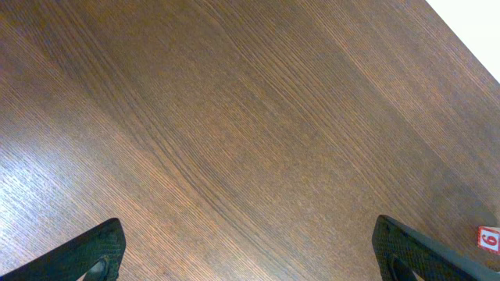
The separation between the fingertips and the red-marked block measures 16.8 in.
